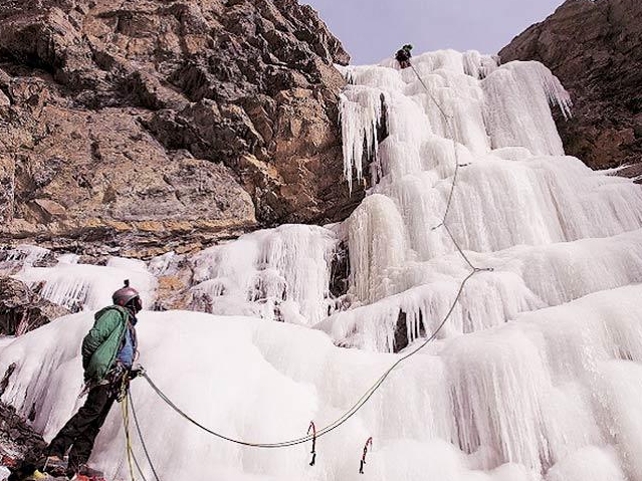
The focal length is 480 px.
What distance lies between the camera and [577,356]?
14.6 ft

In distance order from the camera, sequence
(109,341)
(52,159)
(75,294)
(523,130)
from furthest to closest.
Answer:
1. (523,130)
2. (52,159)
3. (75,294)
4. (109,341)

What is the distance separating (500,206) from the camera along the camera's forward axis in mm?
9713

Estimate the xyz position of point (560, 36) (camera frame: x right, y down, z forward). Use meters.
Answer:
(7.92, -6.75, 15.88)

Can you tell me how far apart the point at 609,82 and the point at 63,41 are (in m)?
15.8

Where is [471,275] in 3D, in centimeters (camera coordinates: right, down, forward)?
(234, 55, 743)

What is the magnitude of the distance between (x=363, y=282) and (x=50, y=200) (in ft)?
23.9

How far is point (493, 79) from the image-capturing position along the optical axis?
612 inches

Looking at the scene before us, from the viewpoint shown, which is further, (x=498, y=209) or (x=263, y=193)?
(x=263, y=193)

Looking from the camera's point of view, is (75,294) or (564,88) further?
(564,88)

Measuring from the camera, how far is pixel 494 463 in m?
4.02

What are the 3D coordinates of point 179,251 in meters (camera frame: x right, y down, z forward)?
(-3.43, 0.27, 11.63)

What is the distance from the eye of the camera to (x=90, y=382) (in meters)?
3.78

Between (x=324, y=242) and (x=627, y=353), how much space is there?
7425mm

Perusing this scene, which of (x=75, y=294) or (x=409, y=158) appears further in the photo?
(x=409, y=158)

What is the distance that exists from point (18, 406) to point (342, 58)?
1687 centimetres

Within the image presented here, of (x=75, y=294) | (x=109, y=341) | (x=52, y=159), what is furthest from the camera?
(x=52, y=159)

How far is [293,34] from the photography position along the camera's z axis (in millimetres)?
16378

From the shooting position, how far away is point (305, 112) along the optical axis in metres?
13.4

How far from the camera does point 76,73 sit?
42.9 ft

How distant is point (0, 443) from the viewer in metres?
4.32

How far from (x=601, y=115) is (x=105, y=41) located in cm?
1466

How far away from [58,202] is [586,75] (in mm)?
15331
